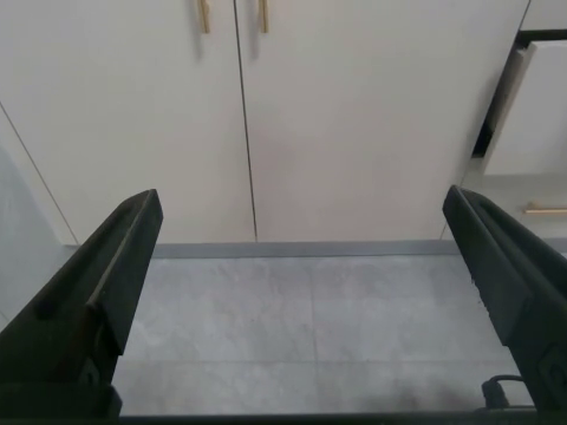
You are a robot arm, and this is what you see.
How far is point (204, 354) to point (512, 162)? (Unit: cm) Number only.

74.0

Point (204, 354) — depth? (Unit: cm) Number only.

81.1

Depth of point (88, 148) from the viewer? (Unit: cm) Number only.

70.0

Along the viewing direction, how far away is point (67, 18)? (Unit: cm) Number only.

55.1

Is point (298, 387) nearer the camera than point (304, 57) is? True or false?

false

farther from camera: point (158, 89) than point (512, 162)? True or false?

false

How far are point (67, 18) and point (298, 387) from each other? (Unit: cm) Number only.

75.7

